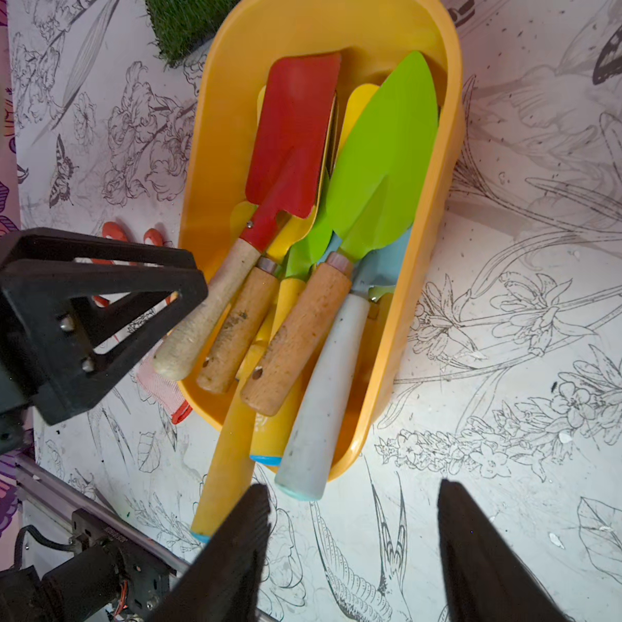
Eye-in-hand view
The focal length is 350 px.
- up/down move to align with the shovel at <378, 180> (tool frame): Up 0.06 m.
- the shovel at <378, 180> left or right of hand: Right.
- fingertip plane to the shovel at <378, 180>: 0.15 m.
